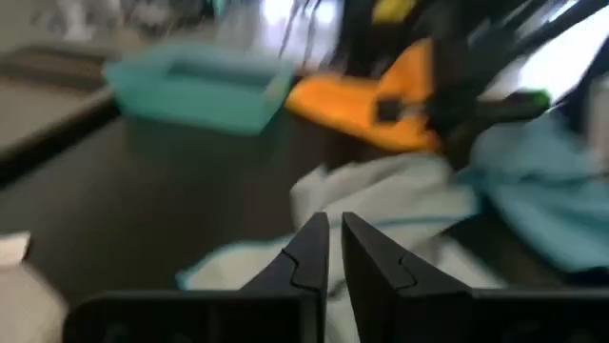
left or right of the jaws: the small white care tag near (15,241)
[A] right
[B] left

B

What's the remaining forward stroke to the small white care tag near (15,241)?
[A] 0.27 m
[B] 0.04 m
[C] 0.14 m
[D] 0.07 m

C

Is moving up or moving down in the wrist cam view what aims the gripper at the small white care tag near (15,241)?
[A] up
[B] down

B

